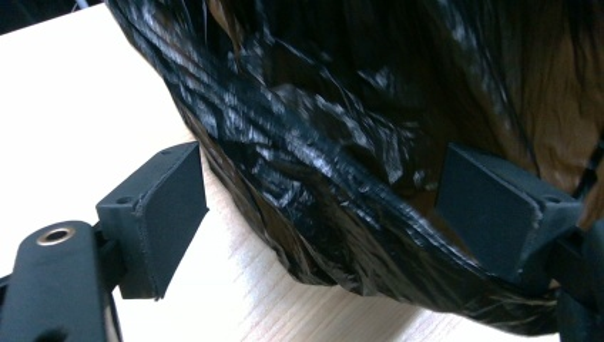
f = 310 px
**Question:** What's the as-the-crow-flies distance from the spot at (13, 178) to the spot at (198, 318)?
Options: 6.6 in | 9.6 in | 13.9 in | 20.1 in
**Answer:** 6.6 in

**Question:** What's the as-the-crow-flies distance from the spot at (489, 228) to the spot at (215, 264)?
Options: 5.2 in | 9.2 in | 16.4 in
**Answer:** 5.2 in

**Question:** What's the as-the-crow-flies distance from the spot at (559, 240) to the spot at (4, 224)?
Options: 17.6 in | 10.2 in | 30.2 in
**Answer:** 10.2 in

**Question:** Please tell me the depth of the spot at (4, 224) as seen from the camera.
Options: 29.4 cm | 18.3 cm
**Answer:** 18.3 cm

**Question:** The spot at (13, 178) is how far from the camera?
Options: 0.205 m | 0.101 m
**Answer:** 0.205 m

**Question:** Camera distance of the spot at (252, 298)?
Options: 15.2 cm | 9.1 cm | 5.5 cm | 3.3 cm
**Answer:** 15.2 cm

